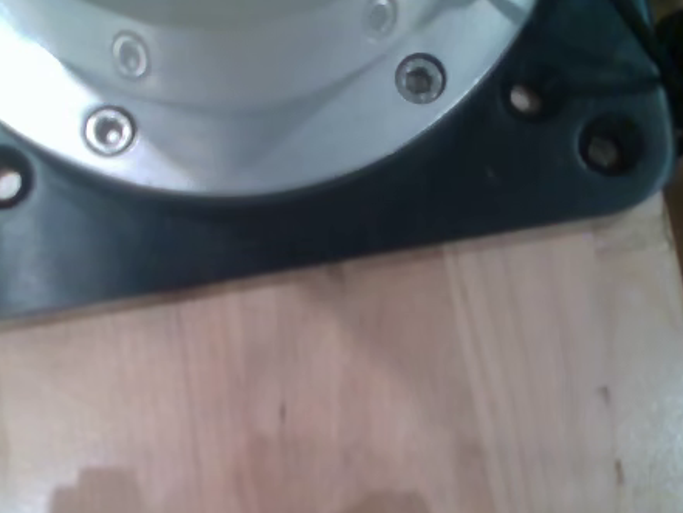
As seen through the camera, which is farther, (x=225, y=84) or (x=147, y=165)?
(x=147, y=165)

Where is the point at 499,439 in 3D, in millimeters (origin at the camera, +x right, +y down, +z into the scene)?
(29, 34, 175)

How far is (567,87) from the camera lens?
181 millimetres

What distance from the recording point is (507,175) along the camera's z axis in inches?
6.97

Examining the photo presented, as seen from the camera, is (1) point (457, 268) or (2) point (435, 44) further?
(1) point (457, 268)

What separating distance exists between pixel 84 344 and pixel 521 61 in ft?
0.303

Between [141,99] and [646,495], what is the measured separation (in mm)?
116

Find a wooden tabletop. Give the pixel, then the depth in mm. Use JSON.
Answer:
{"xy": [326, 411], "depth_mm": 173}

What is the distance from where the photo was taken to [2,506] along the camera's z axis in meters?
0.167

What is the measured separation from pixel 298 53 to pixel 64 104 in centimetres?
5.8

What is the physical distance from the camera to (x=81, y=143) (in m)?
0.157

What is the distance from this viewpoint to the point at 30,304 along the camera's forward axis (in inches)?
6.59

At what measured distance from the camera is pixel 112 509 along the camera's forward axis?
0.168 m

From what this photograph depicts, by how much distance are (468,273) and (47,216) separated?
0.256ft

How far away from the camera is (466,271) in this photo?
17.9 cm

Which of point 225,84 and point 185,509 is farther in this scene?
point 185,509

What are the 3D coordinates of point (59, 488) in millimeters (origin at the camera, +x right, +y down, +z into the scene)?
(-51, 42, 168)

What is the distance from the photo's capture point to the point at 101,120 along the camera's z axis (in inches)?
6.06
